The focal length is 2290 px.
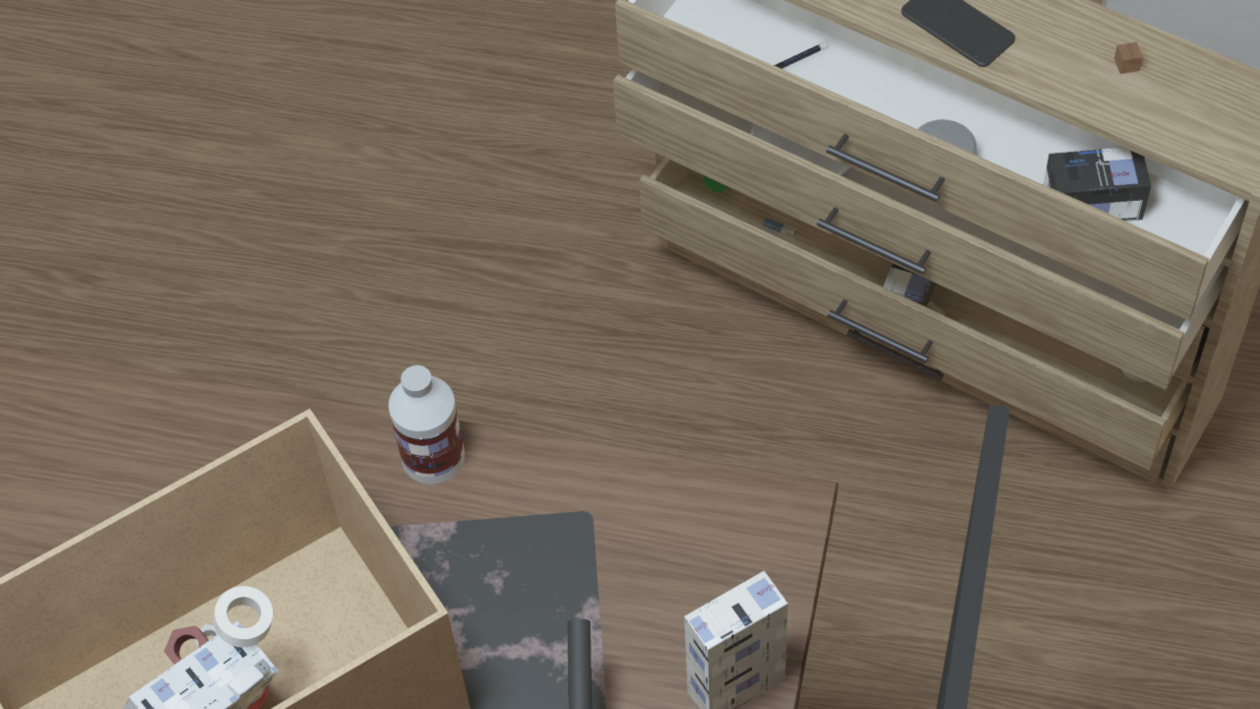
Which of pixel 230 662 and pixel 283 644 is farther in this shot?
pixel 283 644

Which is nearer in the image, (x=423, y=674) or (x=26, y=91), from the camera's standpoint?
(x=423, y=674)

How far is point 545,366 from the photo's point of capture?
3.523m

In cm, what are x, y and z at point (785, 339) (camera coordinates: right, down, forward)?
(23.9, -2.4, 353.3)

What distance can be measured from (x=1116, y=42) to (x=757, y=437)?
0.855 m

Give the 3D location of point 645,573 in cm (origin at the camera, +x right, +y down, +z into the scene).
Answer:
(1.5, 22.1, 231.3)

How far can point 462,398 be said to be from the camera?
3.498 meters

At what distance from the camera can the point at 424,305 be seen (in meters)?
3.594

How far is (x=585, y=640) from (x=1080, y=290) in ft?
3.380

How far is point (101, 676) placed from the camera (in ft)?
7.450

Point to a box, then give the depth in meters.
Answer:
(736, 645), 2.112 meters

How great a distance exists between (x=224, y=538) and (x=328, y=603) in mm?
132

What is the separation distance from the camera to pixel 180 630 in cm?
220.7

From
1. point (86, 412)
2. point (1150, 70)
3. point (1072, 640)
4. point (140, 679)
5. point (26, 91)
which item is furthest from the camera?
point (26, 91)

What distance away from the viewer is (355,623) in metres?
2.291

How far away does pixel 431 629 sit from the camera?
2.057m

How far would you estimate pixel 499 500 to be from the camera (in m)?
2.365

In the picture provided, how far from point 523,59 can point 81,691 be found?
183.8cm
